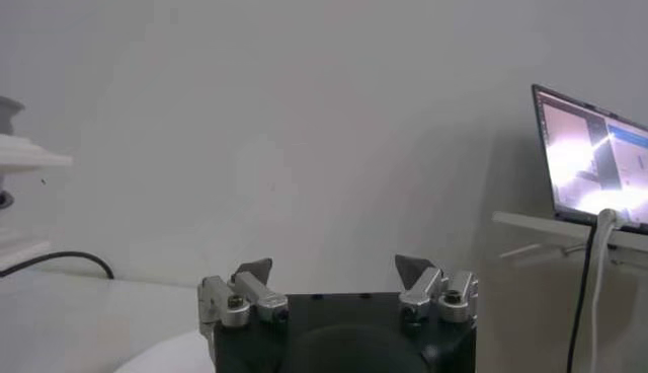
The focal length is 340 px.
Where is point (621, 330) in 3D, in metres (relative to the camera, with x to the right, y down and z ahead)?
(0.467, 0.223, 0.531)

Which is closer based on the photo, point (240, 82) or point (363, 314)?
point (363, 314)

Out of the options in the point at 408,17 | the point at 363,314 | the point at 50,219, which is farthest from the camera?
the point at 408,17

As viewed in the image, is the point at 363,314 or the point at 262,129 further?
the point at 262,129

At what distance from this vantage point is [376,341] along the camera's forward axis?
4.71 inches

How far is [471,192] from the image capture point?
672 millimetres

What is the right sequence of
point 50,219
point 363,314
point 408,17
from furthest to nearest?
point 408,17 > point 50,219 > point 363,314

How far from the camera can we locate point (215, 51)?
1.764 feet

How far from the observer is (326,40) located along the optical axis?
581 millimetres

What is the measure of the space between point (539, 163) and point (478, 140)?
0.520 feet

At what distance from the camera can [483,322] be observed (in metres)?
0.693

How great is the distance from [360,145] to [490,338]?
1.602ft

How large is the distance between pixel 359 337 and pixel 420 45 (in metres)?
0.624

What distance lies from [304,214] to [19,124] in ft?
1.453

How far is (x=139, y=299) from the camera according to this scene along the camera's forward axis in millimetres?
466

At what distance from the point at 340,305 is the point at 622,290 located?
559 millimetres

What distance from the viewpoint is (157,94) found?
0.522m

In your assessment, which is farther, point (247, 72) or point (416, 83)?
point (416, 83)

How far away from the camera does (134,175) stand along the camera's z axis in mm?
525

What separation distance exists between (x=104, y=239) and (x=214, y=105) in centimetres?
27.1

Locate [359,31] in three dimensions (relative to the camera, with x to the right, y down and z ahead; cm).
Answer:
(5.7, -28.2, 59.6)

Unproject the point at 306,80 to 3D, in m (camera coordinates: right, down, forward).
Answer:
(-0.037, -0.189, 0.577)

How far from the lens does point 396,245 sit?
0.639 metres
